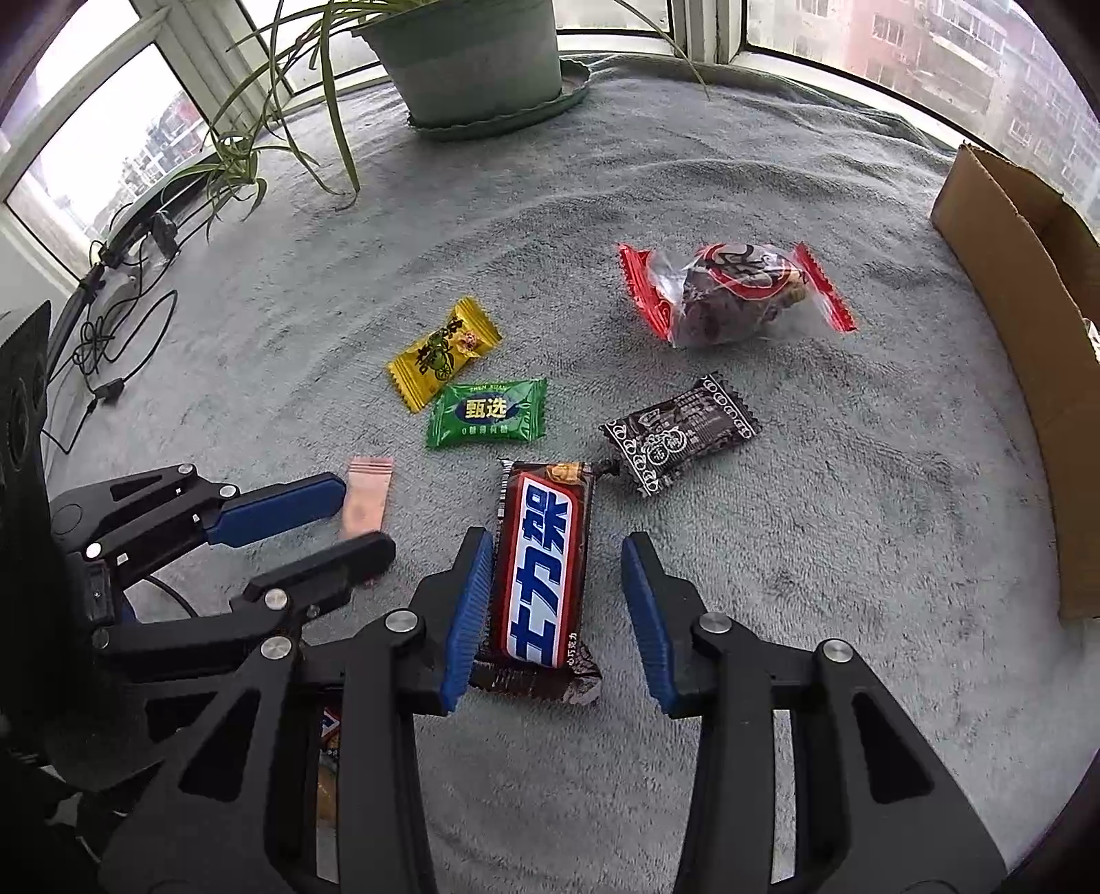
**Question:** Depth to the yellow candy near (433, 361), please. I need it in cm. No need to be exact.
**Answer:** 16 centimeters.

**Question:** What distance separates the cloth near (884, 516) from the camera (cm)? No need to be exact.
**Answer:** 11 centimeters.

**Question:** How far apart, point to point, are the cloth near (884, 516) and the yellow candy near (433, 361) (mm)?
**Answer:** 180 millimeters.

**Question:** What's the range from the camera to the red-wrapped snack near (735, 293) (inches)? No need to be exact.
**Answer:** 5 inches.

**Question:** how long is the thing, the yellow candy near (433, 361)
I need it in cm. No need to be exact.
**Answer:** 5 centimeters.

